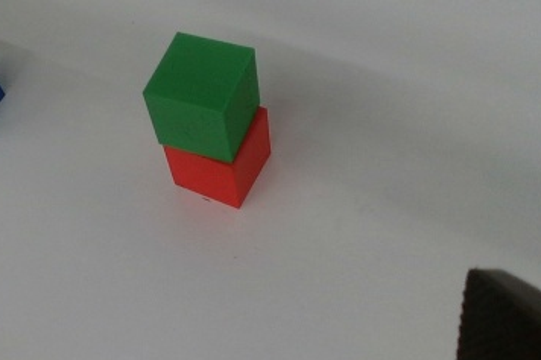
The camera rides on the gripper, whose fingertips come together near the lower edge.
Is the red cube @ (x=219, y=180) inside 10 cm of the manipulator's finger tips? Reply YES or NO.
NO.
